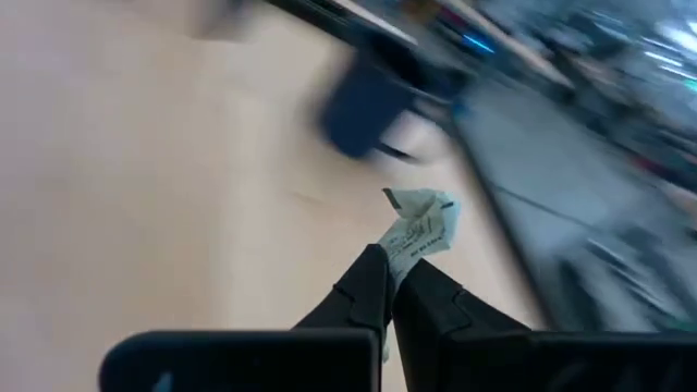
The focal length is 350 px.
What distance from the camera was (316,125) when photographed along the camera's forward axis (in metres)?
0.329

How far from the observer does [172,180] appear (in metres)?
0.212

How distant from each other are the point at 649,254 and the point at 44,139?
2.782 meters

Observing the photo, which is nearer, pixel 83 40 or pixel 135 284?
pixel 135 284

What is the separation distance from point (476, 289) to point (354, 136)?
6.85 inches

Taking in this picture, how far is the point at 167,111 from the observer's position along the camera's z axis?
0.241 m

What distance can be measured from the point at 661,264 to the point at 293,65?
2597 mm

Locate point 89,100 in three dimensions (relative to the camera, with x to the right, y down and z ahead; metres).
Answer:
(-0.158, -0.059, 0.213)

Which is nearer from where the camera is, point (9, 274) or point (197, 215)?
point (9, 274)

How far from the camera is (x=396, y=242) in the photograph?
0.100 metres

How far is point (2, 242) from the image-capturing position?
0.489 ft

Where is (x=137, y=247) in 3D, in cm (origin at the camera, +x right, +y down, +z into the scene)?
(-10.8, 2.5, 17.8)

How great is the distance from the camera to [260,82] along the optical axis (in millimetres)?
323

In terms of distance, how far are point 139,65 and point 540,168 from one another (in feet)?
9.864

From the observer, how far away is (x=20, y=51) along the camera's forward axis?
207 mm

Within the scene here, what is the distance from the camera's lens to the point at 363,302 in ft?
0.222

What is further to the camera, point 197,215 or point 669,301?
point 669,301

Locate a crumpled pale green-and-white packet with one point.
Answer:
[419, 231]
